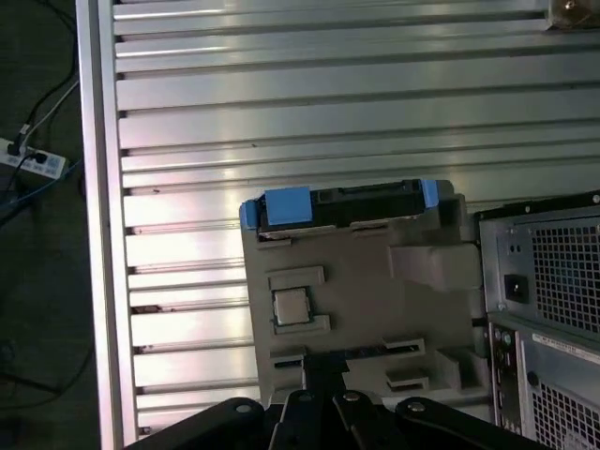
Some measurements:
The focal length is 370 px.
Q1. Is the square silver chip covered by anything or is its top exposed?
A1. Its top is exposed, with nothing covering it.

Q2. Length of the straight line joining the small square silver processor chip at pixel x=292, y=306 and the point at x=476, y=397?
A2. 0.212 m

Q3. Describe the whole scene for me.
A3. A grey holder with computer parts in it rests on a slatted metal surface, with a black gripper reaching in from the bottom. A metal computer case with mesh vents is on the right, and a power strip with cables lies on the dark floor to the left.

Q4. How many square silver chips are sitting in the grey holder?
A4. There is one square silver chip in the grey holder.

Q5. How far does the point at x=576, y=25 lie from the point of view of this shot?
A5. 0.386 m

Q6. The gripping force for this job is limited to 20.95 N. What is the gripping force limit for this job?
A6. The gripping force limit is 20.95 N.

